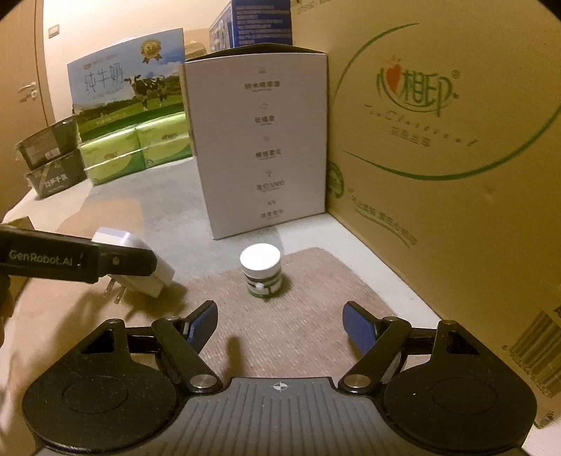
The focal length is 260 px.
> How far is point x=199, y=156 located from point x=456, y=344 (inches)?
9.0 inches.
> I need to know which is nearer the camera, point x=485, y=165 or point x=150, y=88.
Point x=485, y=165.
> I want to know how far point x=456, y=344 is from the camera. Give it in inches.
2.8 inches.
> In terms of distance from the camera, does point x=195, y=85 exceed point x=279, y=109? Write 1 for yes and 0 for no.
0
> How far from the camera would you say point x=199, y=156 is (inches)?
8.6 inches.
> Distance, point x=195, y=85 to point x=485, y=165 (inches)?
8.4 inches.
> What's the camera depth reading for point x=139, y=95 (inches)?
17.3 inches.
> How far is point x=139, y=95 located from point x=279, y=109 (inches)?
16.5 inches.
